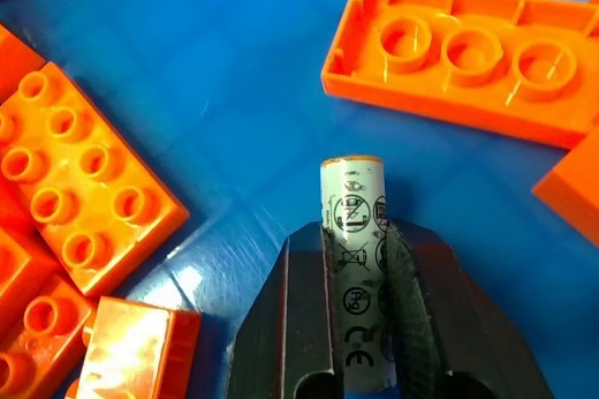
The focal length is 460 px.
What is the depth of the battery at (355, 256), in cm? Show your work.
Physical size ≈ 4.7 cm
Endpoints: (350, 156), (363, 391)
Size in the image = √((363 - 350)² + (391 - 156)²) = 235 px
Distance from the camera = focal length × physical size / size in the image = 460 × 4.7 / 235 = 9.2 cm
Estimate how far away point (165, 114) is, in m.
0.125
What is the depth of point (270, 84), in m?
0.122
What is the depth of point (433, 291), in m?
0.068
